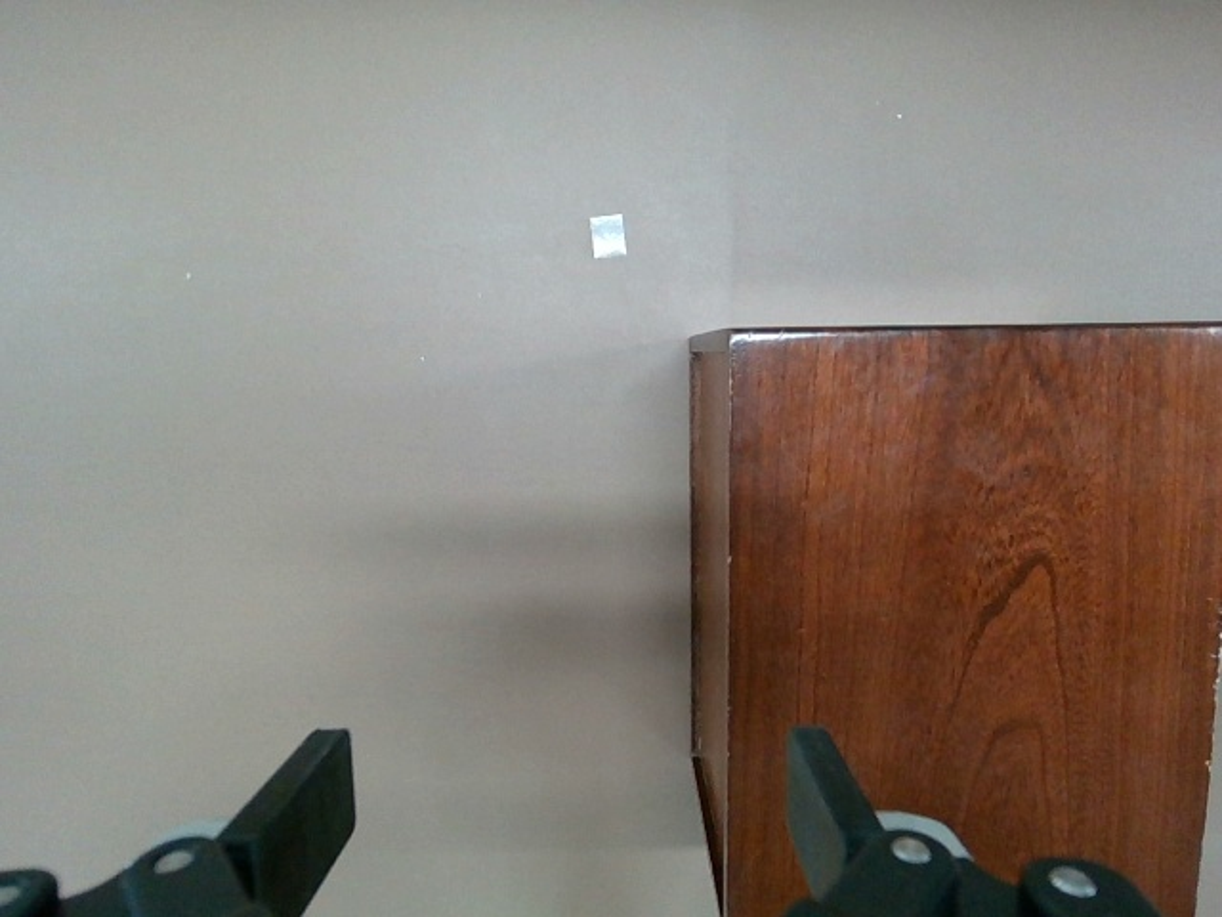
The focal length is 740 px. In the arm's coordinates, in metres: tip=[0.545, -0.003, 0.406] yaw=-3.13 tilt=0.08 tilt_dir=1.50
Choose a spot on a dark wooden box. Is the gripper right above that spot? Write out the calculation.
Dark wooden box: at (957, 549)
Spot straight below the gripper: (606, 457)
Error right in the picture ≈ 0.179 m
Error up in the picture ≈ -0.018 m
Picture right, in the arm's axes = (cos(yaw), sin(yaw)) = (cos(-3.13), sin(-3.13)) = (-1.000, -0.012)
Picture up, in the arm's axes = (-sin(yaw), cos(yaw)) = (0.012, -1.000)
Move = error right * picture right + error up * picture up = 0.179 * (-1.000, -0.012) + (-0.018) * (0.012, -1.000) = (-0.179, 0.016) m
Goal = tip + move = (0.545, -0.003) + (-0.179, 0.016) = (0.366, 0.013) m
Distance to move = sqrt((-0.179)^2 + 0.016^2) = 0.180 m
Lined up (within 0.02 m)? 0.180 >= 0.02, so no
